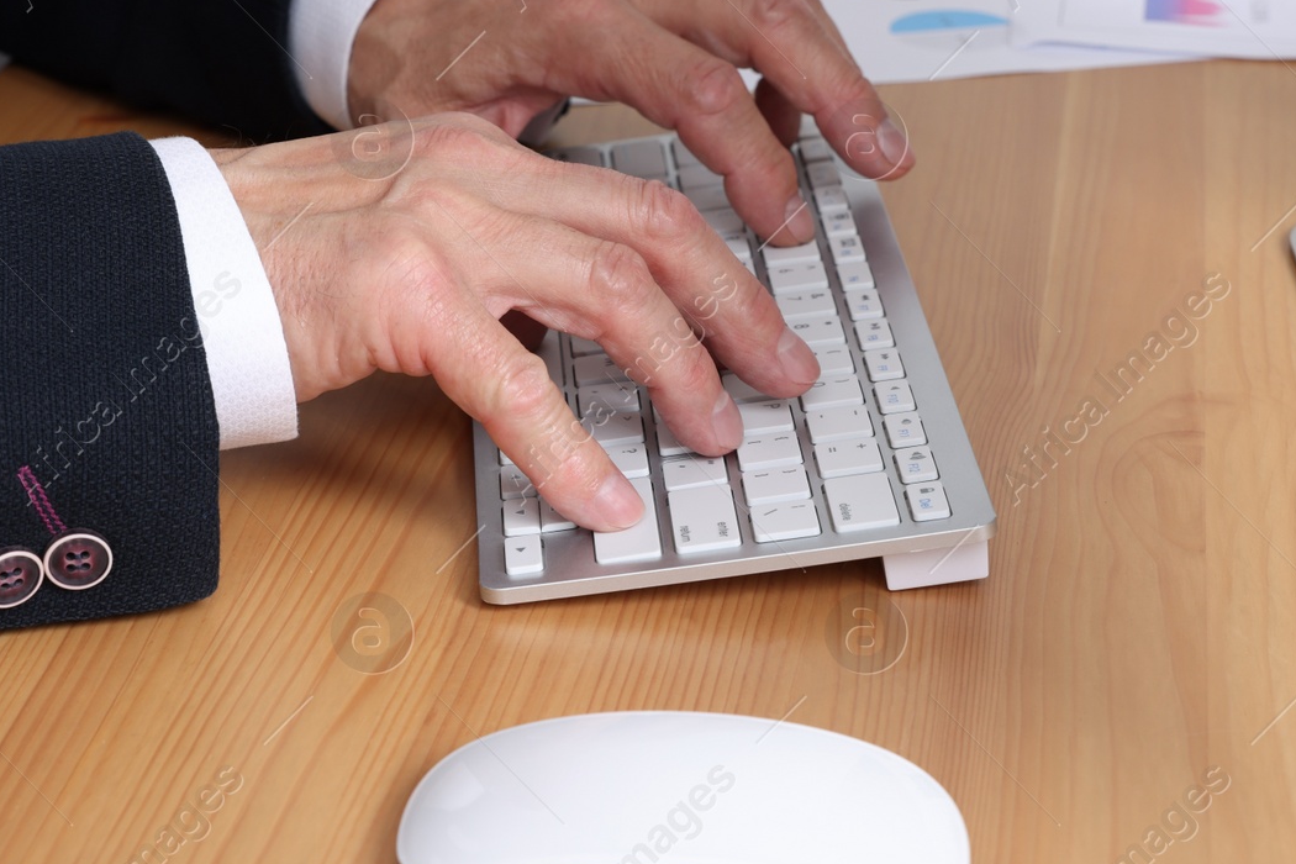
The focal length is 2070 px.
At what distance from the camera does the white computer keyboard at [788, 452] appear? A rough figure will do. I'd say 48 cm.
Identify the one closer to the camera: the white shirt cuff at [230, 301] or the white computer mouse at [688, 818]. The white computer mouse, it seems.
